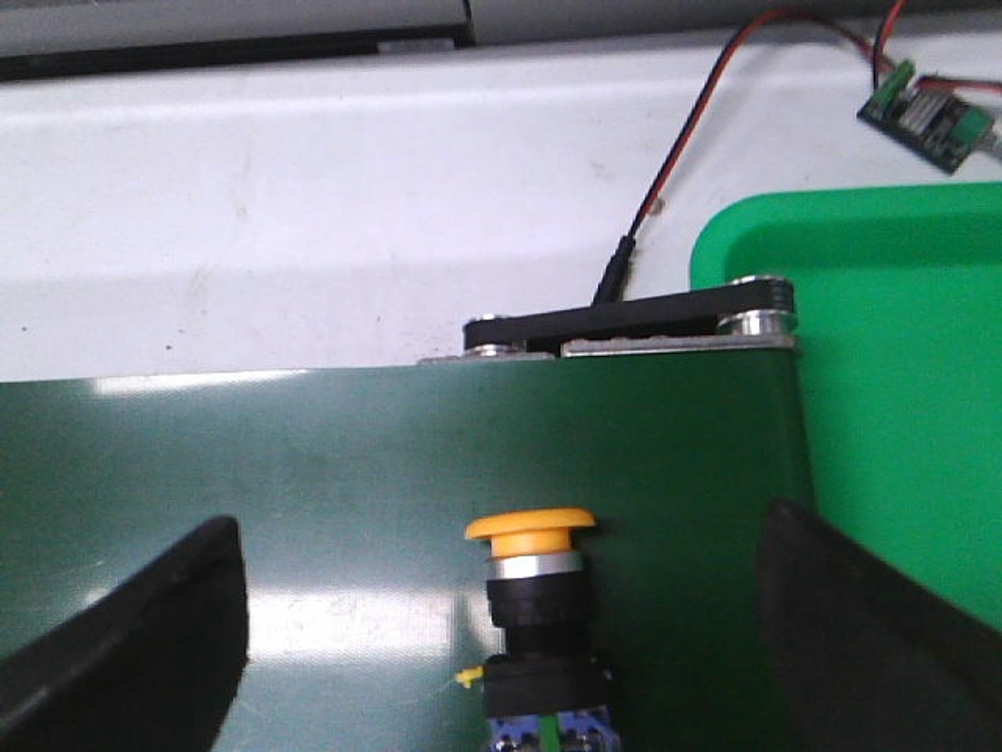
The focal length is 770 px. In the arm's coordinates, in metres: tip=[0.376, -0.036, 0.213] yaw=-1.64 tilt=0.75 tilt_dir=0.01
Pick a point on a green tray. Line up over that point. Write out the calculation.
Green tray: pixel (893, 267)
Going straight down, the gripper lands at: (545, 618)
Gap right in the image ≈ 0.148 m
Gap up in the image ≈ 0.143 m
Image right, in the arm's axes = (cos(yaw), sin(yaw)) = (cos(-1.64), sin(-1.64)) = (-0.069, -0.998)
Image up, in the arm's axes = (-sin(yaw), cos(yaw)) = (0.998, -0.069)
Move = gap right × image right + gap up × image up = 0.148 × (-0.069, -0.998) + 0.143 × (0.998, -0.069) = (0.133, -0.158) m
Target = tip + move = (0.376, -0.036) + (0.133, -0.158) = (0.509, -0.194) m
Distance to move = √(0.133² + (-0.158)²) = 0.207 m
Already lined up (within 0.02 m)? 0.207 ≥ 0.02, so no
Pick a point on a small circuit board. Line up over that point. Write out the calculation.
Small circuit board: pixel (941, 126)
Going straight down, the gripper lands at: (545, 618)
Gap right in the image ≈ 0.179 m
Gap up in the image ≈ 0.206 m
Image right, in the arm's axes = (cos(yaw), sin(yaw)) = (cos(-1.64), sin(-1.64)) = (-0.069, -0.998)
Image up, in the arm's axes = (-sin(yaw), cos(yaw)) = (0.998, -0.069)
Move = gap right × image right + gap up × image up = 0.179 × (-0.069, -0.998) + 0.206 × (0.998, -0.069) = (0.193, -0.193) m
Target = tip + move = (0.376, -0.036) + (0.193, -0.193) = (0.569, -0.229) m
Distance to move = √(0.193² + (-0.193)²) = 0.273 m
Already lined up (within 0.02 m)? 0.273 ≥ 0.02, so no
